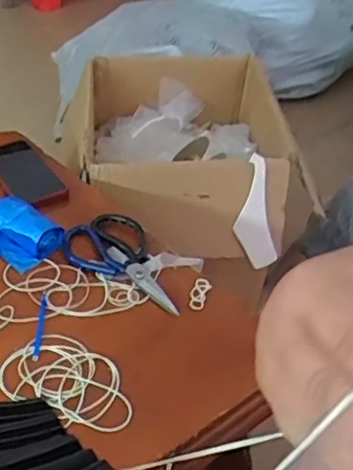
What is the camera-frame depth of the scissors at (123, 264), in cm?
75.8
